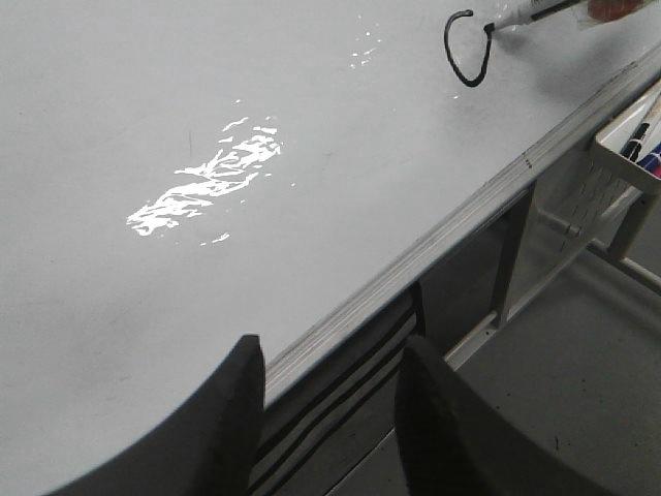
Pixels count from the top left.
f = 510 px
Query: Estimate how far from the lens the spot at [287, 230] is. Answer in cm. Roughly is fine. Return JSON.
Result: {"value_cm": 29}
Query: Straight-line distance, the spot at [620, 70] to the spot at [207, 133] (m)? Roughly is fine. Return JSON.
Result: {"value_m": 0.32}
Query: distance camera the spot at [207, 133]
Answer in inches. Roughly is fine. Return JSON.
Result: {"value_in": 11}
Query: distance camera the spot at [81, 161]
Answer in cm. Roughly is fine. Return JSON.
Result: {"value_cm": 24}
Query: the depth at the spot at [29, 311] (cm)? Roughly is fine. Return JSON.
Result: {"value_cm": 24}
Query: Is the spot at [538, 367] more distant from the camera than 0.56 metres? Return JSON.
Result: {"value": true}
